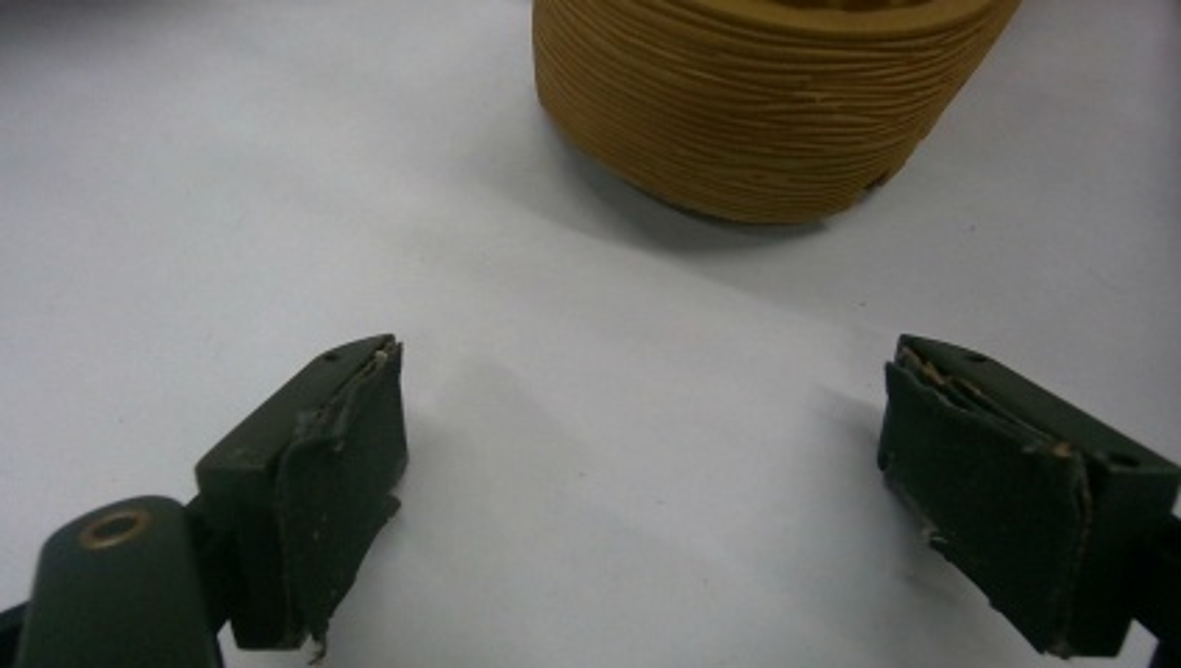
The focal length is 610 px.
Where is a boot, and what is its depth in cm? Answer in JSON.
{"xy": [767, 96], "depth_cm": 9.4}
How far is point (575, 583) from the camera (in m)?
0.09
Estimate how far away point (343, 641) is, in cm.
8.9
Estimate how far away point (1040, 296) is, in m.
0.12
